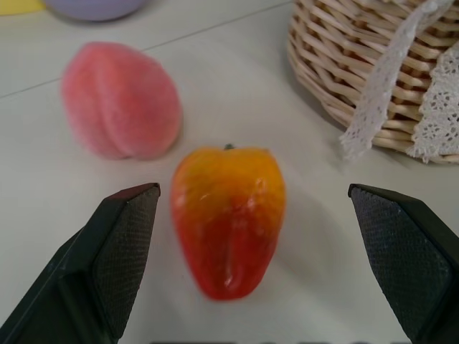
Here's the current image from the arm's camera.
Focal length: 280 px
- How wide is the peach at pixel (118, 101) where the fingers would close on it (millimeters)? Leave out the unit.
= 64
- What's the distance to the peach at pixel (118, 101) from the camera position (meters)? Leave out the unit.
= 0.146
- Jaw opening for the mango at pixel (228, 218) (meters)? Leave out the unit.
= 0.047
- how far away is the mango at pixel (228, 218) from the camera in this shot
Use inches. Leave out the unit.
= 4.5
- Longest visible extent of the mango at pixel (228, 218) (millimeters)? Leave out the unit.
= 67
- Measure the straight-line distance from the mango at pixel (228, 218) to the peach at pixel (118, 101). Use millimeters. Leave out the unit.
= 86
